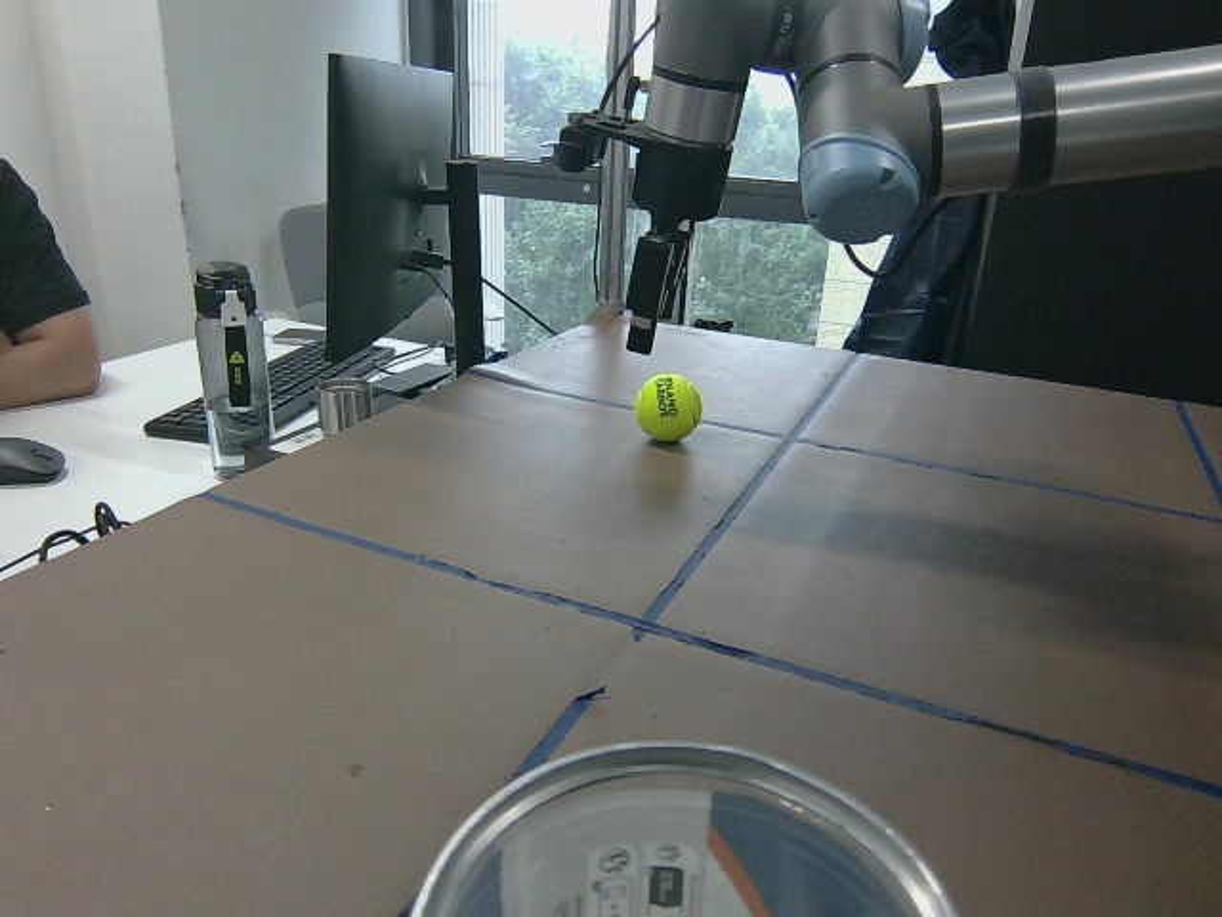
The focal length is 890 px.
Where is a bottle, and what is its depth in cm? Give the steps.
Pixel: (226, 316)
Edge pixels: (201, 372), (265, 366)
Size in the image = sqrt((265 - 201)^2 + (372 - 366)^2) = 64 px
Real size ≈ 6.5 cm
Depth = focal length * real size / size in the image = 890 * 6.5 / 64 = 90.4 cm
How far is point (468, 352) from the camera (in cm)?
124.3
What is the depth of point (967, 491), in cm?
82.7
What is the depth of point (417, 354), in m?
1.468
